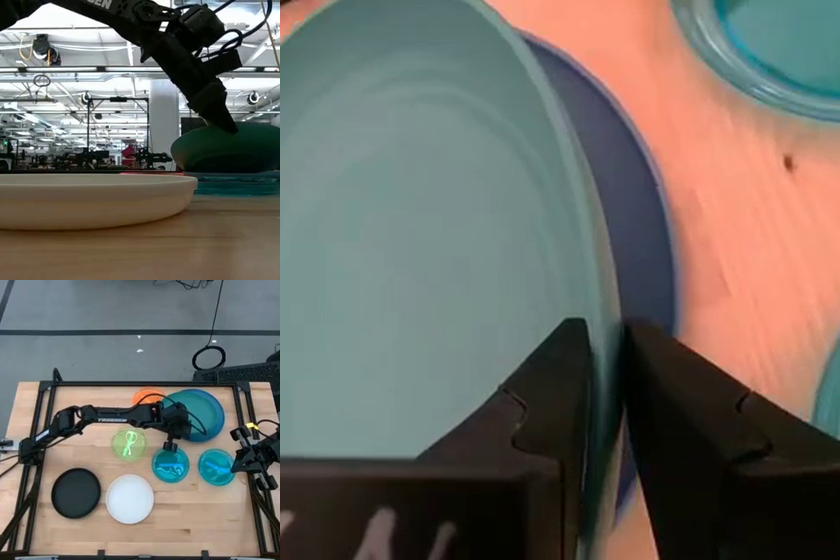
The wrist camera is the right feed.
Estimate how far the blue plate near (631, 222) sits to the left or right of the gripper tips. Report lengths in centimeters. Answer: From here, 1.6 cm right.
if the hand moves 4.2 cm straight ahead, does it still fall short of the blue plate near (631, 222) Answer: Yes
